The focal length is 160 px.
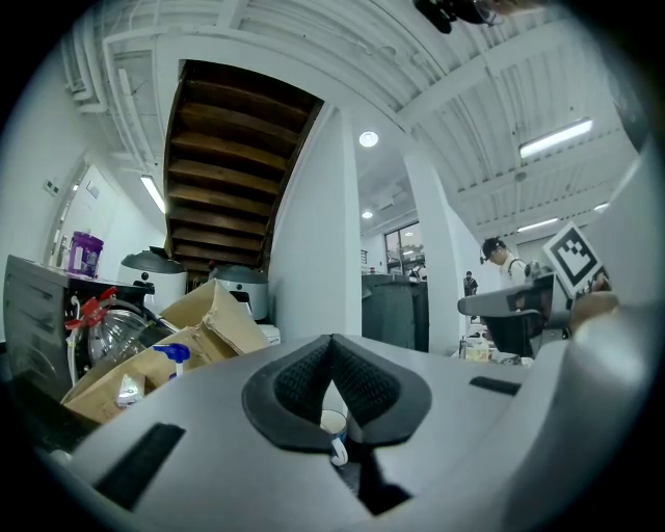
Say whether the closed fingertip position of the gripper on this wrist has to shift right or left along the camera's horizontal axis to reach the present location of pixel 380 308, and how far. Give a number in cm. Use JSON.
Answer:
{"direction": "right", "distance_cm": 27.7}

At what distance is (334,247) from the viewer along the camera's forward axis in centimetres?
80.0

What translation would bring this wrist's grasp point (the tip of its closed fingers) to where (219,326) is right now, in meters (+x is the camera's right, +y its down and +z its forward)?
(-0.170, 0.040, 0.079)

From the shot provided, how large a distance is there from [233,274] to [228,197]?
917 millimetres

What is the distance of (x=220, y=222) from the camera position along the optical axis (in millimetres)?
1548

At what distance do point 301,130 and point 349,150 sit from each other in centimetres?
68.9

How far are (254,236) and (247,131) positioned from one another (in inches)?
47.47

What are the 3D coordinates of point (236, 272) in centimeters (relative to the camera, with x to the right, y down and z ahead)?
(-74.7, 8.0, 111.9)

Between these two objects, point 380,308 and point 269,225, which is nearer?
point 380,308

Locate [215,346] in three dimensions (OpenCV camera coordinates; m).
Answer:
(-0.175, 0.127, 0.187)

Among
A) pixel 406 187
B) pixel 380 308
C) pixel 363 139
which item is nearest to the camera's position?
pixel 380 308

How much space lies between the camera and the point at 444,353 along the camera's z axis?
35.95 inches

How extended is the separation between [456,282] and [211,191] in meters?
2.363

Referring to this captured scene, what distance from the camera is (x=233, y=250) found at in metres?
1.925

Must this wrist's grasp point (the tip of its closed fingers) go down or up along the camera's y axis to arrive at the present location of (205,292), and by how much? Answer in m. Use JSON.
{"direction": "down", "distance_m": 0.079}

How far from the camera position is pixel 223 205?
1.400m

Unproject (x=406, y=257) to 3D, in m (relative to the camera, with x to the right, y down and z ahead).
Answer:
(3.079, -0.221, 6.042)

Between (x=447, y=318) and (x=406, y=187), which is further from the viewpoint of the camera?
(x=406, y=187)

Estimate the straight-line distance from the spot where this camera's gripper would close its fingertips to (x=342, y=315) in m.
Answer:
0.583

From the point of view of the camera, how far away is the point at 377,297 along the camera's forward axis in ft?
2.851

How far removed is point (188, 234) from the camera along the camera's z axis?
149.4 centimetres

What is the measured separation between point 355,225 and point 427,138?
1.730 meters

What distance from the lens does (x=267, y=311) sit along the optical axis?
124.3 cm

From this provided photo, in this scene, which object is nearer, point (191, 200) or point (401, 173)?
point (191, 200)

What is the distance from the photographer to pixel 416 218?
597.9 centimetres

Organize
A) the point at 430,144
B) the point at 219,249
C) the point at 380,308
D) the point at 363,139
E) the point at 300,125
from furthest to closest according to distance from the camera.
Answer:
the point at 363,139, the point at 219,249, the point at 430,144, the point at 300,125, the point at 380,308

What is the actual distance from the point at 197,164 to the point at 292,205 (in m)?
1.070
